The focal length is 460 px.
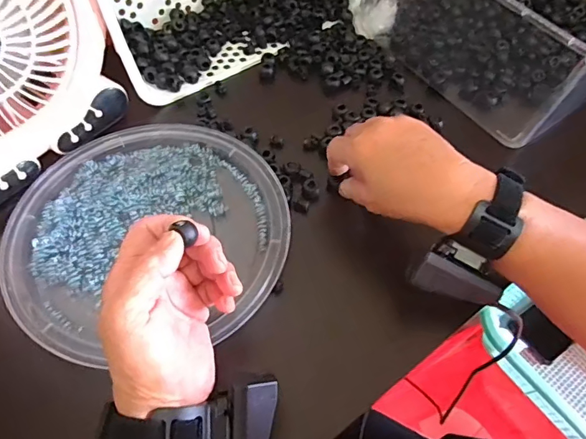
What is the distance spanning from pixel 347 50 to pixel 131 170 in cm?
28.9

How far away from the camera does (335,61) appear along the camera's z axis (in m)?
0.54

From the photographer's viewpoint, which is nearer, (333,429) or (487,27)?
(333,429)

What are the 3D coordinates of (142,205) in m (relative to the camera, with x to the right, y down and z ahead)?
(-0.137, -0.013, 0.424)

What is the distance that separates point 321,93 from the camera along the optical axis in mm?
533

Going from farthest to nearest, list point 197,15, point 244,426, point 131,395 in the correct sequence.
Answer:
point 197,15 → point 244,426 → point 131,395

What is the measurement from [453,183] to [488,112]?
20.7cm

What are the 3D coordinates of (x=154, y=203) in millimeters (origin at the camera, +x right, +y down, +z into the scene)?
(-127, -15, 425)

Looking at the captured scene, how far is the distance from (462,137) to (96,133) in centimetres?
38.5

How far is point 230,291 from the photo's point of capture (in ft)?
0.99

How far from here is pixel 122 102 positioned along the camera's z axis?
47.7 cm

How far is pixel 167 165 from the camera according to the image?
1.466ft

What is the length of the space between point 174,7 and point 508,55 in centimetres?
40.0

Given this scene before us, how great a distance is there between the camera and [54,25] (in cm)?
40.0

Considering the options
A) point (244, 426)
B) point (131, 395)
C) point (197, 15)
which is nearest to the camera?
point (131, 395)

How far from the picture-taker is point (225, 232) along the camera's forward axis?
1.361 ft

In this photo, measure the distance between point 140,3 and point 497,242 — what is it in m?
0.47

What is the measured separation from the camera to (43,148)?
0.44 m

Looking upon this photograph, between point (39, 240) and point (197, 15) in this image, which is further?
point (197, 15)

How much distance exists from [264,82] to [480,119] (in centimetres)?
24.7

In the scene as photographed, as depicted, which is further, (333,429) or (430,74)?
(430,74)

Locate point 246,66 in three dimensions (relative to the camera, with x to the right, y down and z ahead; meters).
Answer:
(-0.055, -0.181, 0.545)

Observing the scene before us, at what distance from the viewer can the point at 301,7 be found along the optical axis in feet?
1.87
